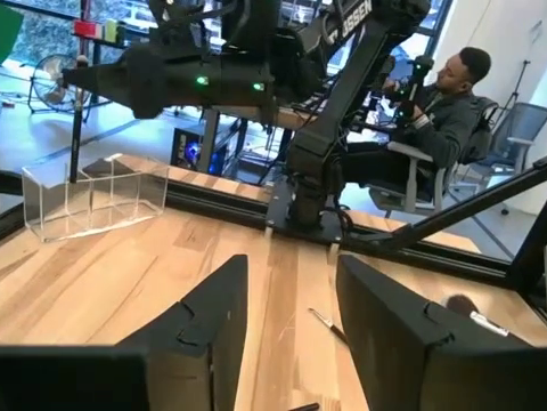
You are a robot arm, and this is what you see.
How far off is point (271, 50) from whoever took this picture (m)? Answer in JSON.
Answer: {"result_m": 0.392}
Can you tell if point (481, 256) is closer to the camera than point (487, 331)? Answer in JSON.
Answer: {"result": false}
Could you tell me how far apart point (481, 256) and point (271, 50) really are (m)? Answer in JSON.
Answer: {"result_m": 0.511}
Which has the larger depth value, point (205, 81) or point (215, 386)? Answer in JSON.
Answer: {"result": "point (205, 81)"}
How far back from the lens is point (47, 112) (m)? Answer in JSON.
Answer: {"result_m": 3.723}
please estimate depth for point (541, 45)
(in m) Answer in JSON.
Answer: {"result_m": 3.367}
